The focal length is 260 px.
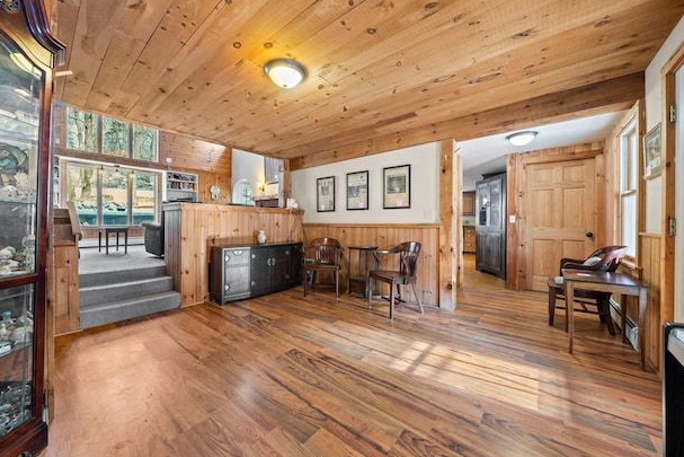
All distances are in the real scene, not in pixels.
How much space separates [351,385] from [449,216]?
2.36 metres

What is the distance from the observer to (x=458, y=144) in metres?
3.77

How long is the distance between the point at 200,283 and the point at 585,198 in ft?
18.1

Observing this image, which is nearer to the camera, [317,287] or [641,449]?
[641,449]

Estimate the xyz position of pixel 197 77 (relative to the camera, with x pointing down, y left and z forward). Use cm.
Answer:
(-128, 122, 222)

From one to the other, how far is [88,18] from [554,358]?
3.97m

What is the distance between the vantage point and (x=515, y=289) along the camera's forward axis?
13.7 ft

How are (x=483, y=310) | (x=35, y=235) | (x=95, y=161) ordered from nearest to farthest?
(x=35, y=235)
(x=483, y=310)
(x=95, y=161)

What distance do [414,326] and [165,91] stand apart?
3355 millimetres

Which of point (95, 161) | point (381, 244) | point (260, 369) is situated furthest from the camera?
point (95, 161)

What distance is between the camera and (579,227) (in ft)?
12.5

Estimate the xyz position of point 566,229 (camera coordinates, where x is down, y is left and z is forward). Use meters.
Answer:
(0.01, -3.30, 3.90)

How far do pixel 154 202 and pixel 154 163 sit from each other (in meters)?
1.18

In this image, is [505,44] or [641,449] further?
[505,44]

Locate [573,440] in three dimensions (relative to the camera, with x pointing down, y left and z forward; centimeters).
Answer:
(105, -115, 133)

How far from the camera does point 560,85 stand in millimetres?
2365

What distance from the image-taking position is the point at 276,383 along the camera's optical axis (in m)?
1.79

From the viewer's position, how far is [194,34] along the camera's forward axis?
1703mm

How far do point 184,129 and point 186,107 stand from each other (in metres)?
0.74

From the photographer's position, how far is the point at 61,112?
21.4 feet

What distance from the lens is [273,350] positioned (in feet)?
7.33

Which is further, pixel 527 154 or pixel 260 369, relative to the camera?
pixel 527 154

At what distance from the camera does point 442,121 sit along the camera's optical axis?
3.27 metres
